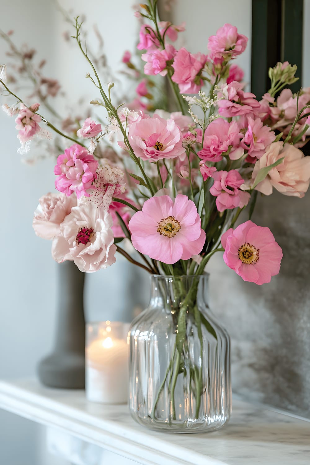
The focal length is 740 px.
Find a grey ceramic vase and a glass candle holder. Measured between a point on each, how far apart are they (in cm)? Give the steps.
Grey ceramic vase: pixel (67, 334), depth ≈ 98.6 cm
Glass candle holder: pixel (106, 362), depth ≈ 89.6 cm
Gap in the image plane ≈ 6.3 cm
Depth gap = 98.6 - 89.6 = 9.0 cm
Straight-line distance = √(gap in the image plane² + depth gap²) = √(6.3² + 9.0²) = 11.0 cm
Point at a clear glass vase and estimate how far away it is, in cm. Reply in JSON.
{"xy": [179, 359], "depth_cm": 76.2}
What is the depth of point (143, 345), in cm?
78.9
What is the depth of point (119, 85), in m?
1.100
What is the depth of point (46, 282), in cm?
118.0
